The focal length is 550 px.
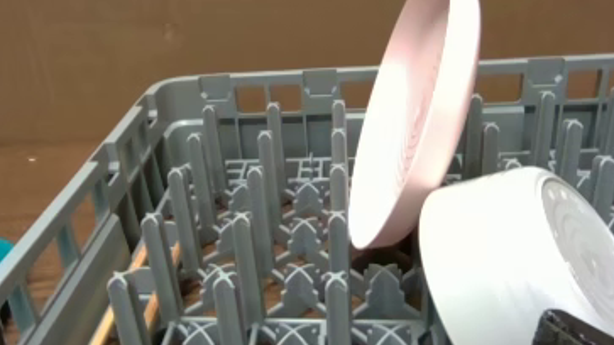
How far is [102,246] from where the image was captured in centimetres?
34.7

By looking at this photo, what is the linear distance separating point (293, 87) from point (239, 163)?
88mm

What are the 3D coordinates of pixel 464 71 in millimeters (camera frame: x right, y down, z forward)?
(72, -47, 258)

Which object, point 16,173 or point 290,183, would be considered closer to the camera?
point 290,183

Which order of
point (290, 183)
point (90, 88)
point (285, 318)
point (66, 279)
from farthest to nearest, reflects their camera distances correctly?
point (90, 88) → point (290, 183) → point (285, 318) → point (66, 279)

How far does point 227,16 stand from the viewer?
563 mm

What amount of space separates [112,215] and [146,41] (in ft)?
0.90

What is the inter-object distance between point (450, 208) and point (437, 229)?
14 mm

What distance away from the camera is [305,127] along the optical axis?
49.8 cm

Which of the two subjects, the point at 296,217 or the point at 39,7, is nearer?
the point at 296,217

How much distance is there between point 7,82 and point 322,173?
1.255 ft

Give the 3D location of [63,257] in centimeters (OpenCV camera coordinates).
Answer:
(-14.1, 4.9, 31.1)

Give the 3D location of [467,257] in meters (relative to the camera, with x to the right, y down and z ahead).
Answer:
(0.062, 0.033, 0.222)

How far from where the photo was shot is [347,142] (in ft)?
1.64

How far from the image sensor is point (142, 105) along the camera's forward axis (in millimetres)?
437

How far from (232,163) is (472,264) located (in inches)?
12.73

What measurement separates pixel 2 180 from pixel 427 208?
48.3 centimetres

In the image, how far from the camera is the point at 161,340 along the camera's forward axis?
33.6 centimetres

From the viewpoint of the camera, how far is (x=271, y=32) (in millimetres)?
573

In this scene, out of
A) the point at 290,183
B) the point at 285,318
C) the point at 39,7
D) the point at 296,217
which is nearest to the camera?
the point at 285,318

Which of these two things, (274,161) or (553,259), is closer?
(553,259)

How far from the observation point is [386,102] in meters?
0.41

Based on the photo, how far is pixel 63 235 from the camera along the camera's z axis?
0.31 meters
